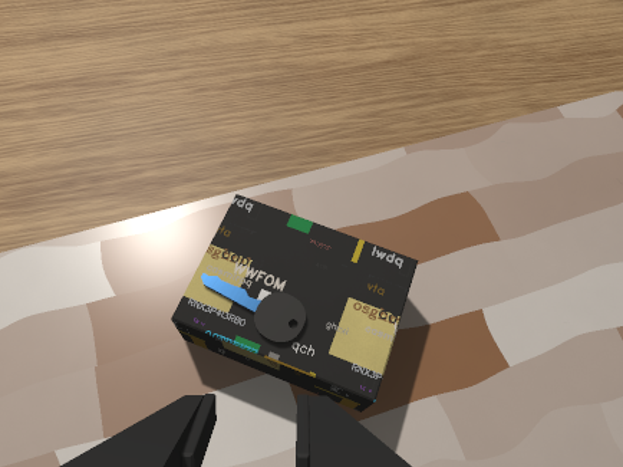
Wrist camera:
In the actual world, the spot at pixel (560, 303) is how far from the box located at (329, 290), in centimeters? Return JSON. -> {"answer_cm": 13.5}
In the actual world, the spot at pixel (69, 325) is how far from the key located at (264, 311), in centimeters? Return JSON. -> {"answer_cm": 10.7}
In the actual world, the spot at pixel (144, 79) is how far from the spot at pixel (287, 183), in centimeters? Return JSON. -> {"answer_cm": 12.1}
In the actual world, the spot at pixel (493, 125) is how far from the spot at pixel (193, 388), in centimeters? Return JSON. -> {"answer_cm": 24.1}
What's the camera's distance to the spot at pixel (493, 125), in centimeters? Return JSON. -> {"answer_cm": 32.1}
distance camera the key located at (264, 311)
(in centimeters) Return JSON. -> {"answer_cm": 21.3}
Compare the box located at (329, 290) with the spot at pixel (144, 79): which one is closer to the camera? Return JSON. -> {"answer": "box located at (329, 290)"}
